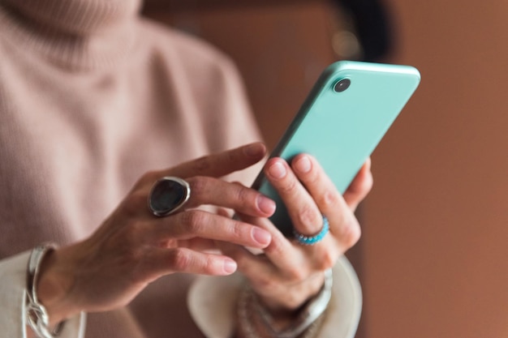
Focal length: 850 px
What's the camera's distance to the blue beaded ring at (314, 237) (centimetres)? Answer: 54.1
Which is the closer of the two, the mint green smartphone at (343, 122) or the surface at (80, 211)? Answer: mint green smartphone at (343, 122)
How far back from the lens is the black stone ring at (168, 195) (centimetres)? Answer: 53.2
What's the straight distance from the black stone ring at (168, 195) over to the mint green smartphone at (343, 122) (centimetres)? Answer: 11.8
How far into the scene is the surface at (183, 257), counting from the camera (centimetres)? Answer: 51.0
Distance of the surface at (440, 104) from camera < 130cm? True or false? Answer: true
